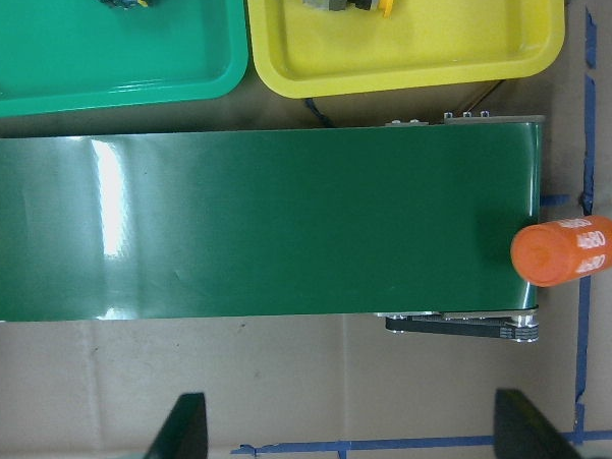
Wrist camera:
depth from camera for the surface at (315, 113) 432 millimeters from the camera.
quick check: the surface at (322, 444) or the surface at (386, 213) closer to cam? The surface at (386, 213) is nearer.
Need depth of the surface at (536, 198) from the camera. Maybe 369 millimeters.
